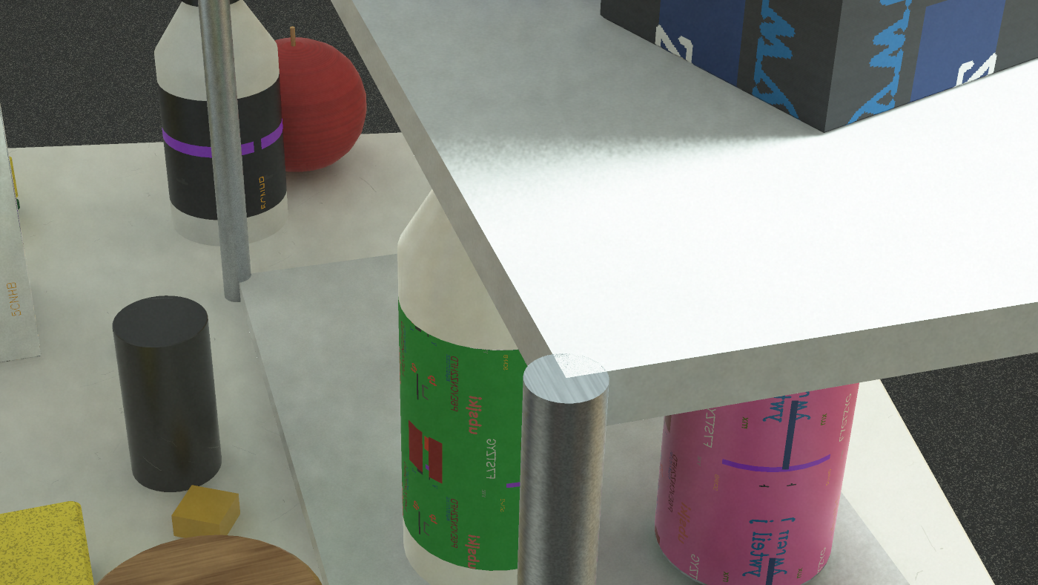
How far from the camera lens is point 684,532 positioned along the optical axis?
1.861ft

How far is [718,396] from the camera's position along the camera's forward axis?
25.7 centimetres

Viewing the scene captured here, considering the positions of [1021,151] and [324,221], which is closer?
[1021,151]

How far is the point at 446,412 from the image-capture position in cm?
52.8

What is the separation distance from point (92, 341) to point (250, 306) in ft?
0.238

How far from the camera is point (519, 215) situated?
288mm

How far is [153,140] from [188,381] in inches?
70.53

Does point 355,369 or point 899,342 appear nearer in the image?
point 899,342

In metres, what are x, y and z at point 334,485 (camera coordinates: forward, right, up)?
(0.621, -0.072, -0.076)

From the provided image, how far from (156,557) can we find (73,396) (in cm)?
26.8

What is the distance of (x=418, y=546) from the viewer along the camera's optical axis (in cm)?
57.2

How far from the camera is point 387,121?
2.404 meters

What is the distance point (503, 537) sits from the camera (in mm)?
552

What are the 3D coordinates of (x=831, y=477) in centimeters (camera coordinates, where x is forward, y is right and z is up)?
(55.2, 10.9, -6.4)

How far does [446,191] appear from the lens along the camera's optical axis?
30.6 centimetres

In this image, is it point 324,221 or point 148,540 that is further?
point 324,221

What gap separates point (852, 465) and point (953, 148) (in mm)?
359

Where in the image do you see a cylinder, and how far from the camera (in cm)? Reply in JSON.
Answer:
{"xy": [167, 392], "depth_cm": 60.6}
